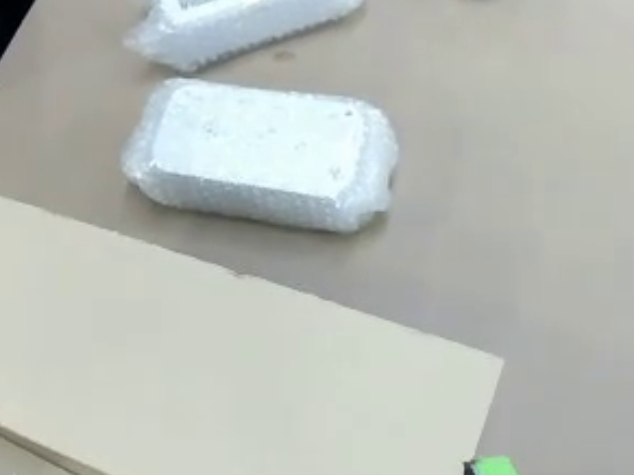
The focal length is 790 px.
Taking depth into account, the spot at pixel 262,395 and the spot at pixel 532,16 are 381 mm apart.
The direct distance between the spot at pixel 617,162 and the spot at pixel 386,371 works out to 266 mm.
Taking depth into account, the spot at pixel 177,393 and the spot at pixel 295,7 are 319 mm apart.
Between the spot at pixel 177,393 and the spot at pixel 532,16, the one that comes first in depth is the spot at pixel 177,393.
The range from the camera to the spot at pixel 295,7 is 572 mm.
